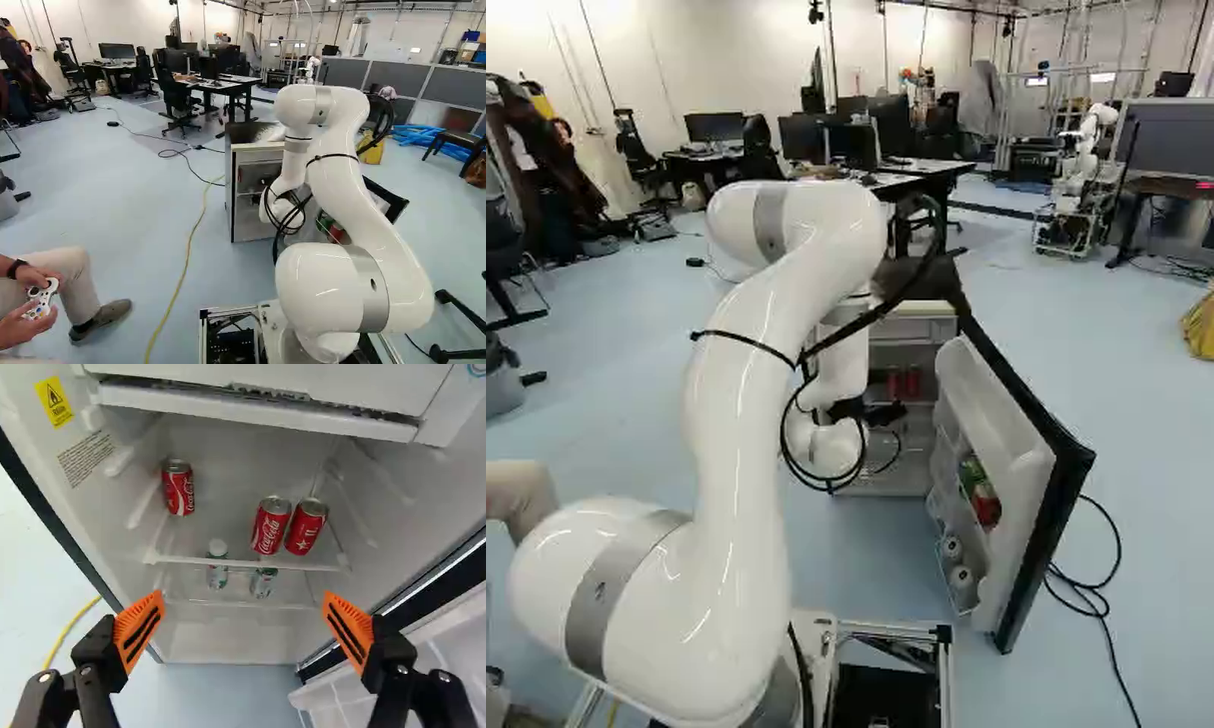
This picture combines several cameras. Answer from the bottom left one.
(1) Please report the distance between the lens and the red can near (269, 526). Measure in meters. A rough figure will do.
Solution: 0.35 m
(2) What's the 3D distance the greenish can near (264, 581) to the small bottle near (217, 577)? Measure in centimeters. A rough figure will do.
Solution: 12 cm
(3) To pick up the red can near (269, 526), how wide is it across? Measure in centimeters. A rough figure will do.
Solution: 6 cm
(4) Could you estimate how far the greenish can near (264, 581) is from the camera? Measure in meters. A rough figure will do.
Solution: 0.48 m
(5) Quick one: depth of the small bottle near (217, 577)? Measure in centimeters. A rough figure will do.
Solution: 51 cm
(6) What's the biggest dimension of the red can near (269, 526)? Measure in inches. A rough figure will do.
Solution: 4 in
